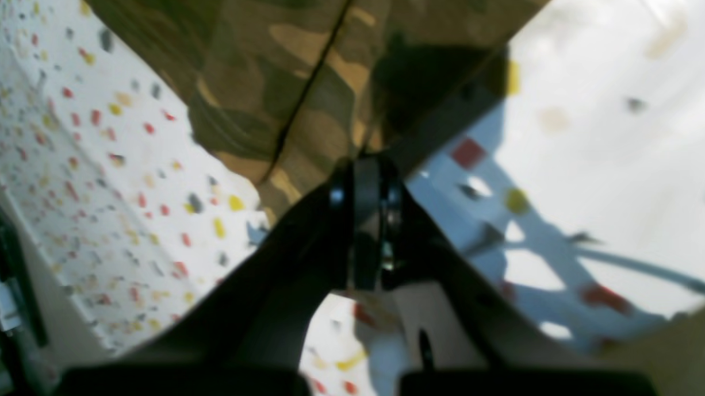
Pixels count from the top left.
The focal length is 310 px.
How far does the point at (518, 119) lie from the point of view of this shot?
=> About 4.2 inches
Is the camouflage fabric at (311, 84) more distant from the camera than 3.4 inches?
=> Yes
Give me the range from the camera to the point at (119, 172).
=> About 9.8 inches
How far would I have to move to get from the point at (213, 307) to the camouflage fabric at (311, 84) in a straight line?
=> About 4.3 inches
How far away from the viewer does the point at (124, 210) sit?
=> About 10.4 inches
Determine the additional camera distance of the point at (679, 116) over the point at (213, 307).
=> About 0.9 inches
